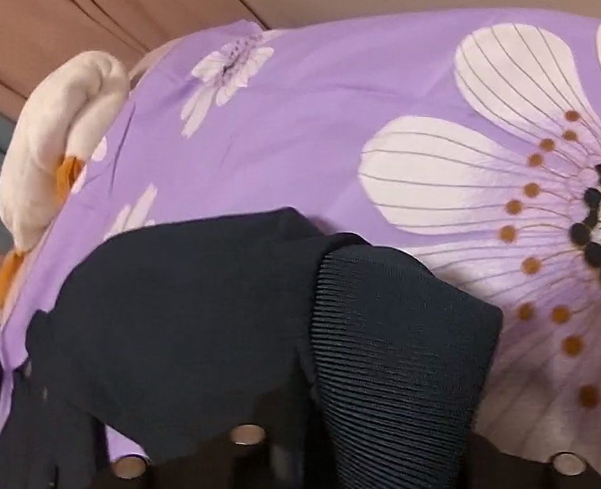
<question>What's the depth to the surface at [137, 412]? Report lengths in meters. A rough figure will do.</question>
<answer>0.19 m from the camera.</answer>
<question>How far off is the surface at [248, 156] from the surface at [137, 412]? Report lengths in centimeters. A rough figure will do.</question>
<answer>approx 18 cm</answer>
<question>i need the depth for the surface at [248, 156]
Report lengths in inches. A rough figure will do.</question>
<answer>11 in or so.</answer>
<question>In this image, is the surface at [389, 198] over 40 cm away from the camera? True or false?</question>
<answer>false</answer>
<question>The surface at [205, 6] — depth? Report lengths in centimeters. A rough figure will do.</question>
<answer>Looks like 120 cm.</answer>
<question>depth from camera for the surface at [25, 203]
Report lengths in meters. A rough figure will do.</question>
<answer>Roughly 0.70 m.</answer>
